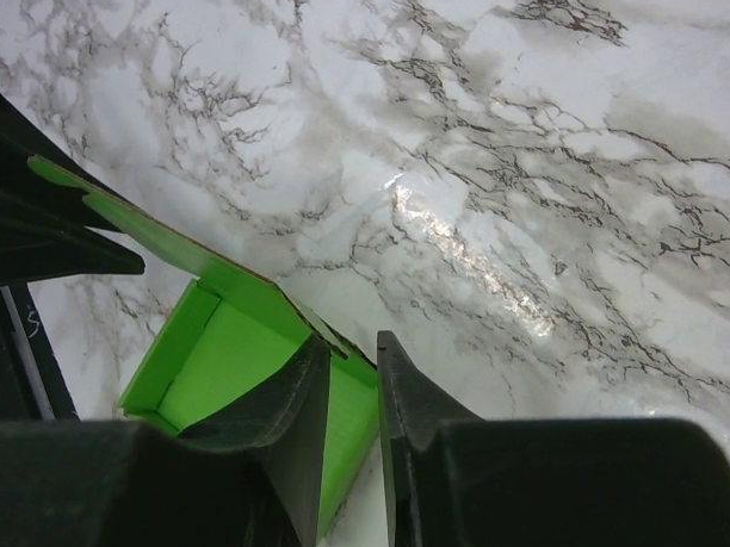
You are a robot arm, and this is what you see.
### What's the distance to the surface at <653, 41> from the camera position? In mm, please. Roughly is fine. Format: JSON
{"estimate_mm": 222}

### which one is more distant the surface at <76, 352> or the surface at <560, 36>
Format: JSON
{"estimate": "surface at <76, 352>"}

### What is the true 3D distance from the surface at <725, 201> to the surface at <462, 299>? In mm, please. Roughly is fine. Format: JSON
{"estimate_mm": 118}

### Depth order question: does the surface at <725, 201> come after the surface at <116, 106> going away from the camera? Format: JSON
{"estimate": false}

### What's the 3D distance the surface at <76, 352> to the surface at <560, 36>? In mm, please. Roughly is fine. Format: JSON
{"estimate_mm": 356}

### So how far away from us is the surface at <462, 299> in this picture? In mm, please. Roughly is fine. Format: JSON
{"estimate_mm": 225}

### Compute the norm of the vector from the surface at <116, 106> to the surface at <489, 294>. In mm, please. Roughly is fine. Format: JSON
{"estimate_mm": 332}

### Quick one: depth of the surface at <489, 294>? In mm, please. Roughly is fine. Format: JSON
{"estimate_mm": 221}

